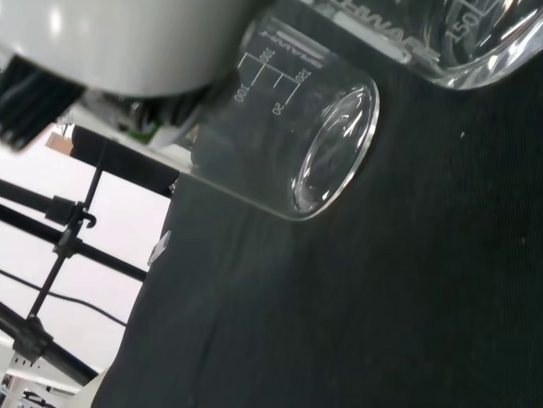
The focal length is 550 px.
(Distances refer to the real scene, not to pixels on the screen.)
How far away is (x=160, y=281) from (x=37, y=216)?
0.484m

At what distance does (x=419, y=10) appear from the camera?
0.409ft

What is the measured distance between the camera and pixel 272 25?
0.668ft

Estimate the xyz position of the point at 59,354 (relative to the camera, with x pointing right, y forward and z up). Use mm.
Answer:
(-221, 577, -157)

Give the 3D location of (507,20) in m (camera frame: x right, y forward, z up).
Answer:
(0.052, 0.122, 0.040)

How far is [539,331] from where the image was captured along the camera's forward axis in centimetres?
9.5

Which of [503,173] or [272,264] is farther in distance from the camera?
[272,264]

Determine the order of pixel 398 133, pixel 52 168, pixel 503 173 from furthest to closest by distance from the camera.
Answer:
pixel 52 168 > pixel 398 133 > pixel 503 173

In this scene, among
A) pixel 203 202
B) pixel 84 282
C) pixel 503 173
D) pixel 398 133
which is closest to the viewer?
pixel 503 173

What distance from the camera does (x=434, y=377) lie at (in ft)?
0.369

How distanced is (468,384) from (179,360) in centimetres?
20.4

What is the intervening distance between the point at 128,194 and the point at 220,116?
2255 mm

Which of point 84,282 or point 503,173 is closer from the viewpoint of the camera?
point 503,173

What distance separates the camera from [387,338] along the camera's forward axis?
0.132 metres

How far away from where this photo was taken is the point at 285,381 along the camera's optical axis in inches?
6.68

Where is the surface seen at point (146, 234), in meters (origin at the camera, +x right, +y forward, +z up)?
(-0.520, 2.287, -0.126)

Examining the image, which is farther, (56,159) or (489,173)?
(56,159)

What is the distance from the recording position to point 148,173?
275.0 centimetres

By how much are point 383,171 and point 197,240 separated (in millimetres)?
216

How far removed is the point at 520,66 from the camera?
129 mm

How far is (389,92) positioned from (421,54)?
0.051 m

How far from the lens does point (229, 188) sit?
20.7 cm
